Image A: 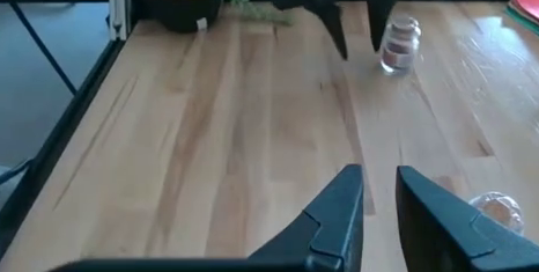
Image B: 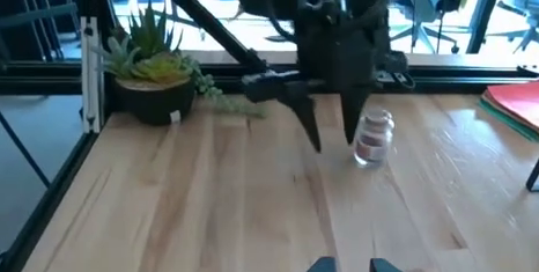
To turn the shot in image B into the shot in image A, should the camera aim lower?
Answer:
Yes
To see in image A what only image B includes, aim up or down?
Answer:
Up
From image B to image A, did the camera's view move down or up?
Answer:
Down
